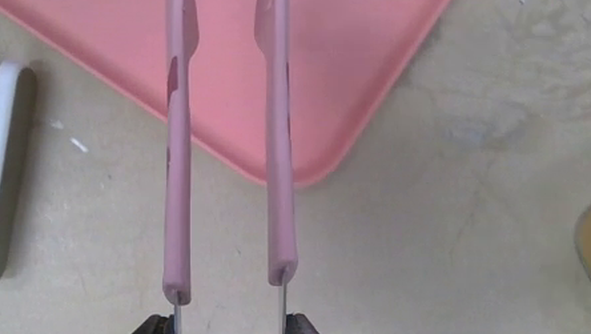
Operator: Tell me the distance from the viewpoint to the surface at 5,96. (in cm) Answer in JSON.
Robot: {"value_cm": 24.1}
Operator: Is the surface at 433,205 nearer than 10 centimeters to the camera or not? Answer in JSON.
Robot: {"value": false}
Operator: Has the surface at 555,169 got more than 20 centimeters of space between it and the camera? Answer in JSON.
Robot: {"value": true}
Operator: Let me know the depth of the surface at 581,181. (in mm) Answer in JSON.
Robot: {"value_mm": 309}
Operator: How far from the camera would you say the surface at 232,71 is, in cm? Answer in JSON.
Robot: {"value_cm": 28.1}
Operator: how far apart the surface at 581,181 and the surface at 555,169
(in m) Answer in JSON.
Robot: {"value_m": 0.016}
